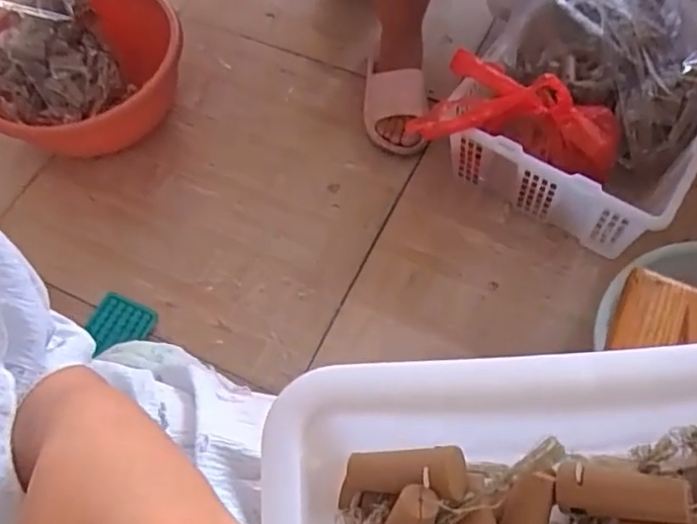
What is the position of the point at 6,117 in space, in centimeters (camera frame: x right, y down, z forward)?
(-54.3, -23.0, 97.0)

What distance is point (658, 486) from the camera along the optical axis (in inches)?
9.71

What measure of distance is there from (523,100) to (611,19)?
0.631 feet

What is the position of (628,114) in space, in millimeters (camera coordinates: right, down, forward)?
(416, -220, 909)

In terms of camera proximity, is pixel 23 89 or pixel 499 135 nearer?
pixel 499 135

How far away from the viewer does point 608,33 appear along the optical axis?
89.7 cm

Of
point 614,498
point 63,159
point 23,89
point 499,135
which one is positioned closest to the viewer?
point 614,498

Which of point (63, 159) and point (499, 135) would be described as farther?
point (63, 159)

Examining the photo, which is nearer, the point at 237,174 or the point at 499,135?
the point at 499,135

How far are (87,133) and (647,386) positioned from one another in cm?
107.0

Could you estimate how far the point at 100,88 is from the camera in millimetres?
1030

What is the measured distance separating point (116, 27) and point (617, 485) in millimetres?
1133

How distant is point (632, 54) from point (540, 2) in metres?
0.157

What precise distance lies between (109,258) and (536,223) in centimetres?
69.8

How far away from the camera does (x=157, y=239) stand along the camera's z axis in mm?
997

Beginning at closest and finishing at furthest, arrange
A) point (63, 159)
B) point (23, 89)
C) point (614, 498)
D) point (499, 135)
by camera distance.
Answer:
point (614, 498), point (499, 135), point (23, 89), point (63, 159)

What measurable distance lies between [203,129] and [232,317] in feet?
1.237

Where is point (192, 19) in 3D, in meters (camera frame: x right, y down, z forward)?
(-0.298, -0.462, 1.163)

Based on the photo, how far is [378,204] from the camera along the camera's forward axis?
100.5 cm

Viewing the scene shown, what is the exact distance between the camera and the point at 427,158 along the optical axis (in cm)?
103.0

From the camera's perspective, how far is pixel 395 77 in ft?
3.353

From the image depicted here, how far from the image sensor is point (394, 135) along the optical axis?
3.349 feet

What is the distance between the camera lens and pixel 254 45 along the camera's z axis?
3.813 feet
